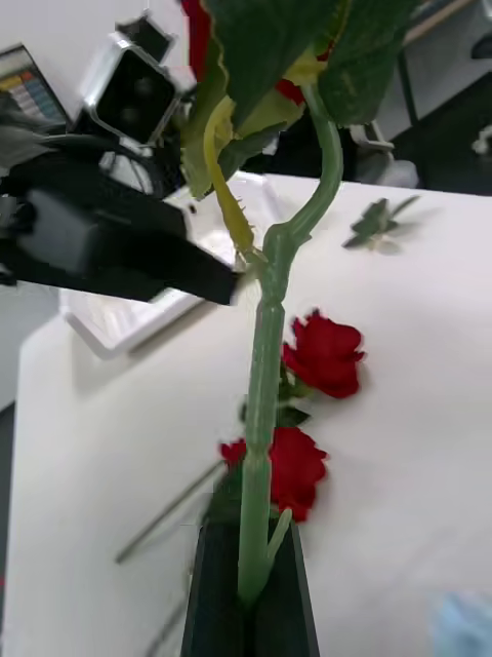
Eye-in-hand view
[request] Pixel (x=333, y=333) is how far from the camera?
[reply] 377 millimeters
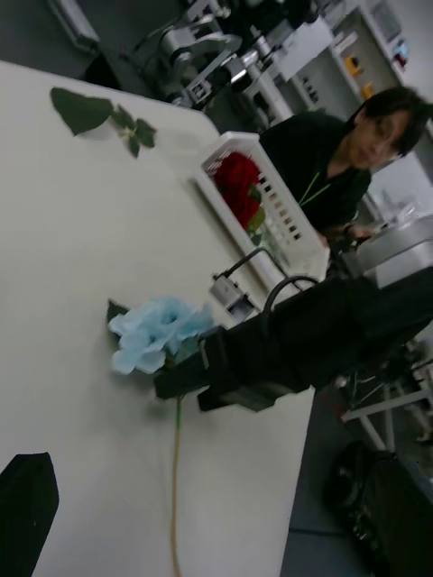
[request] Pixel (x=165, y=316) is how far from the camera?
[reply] 383 millimeters
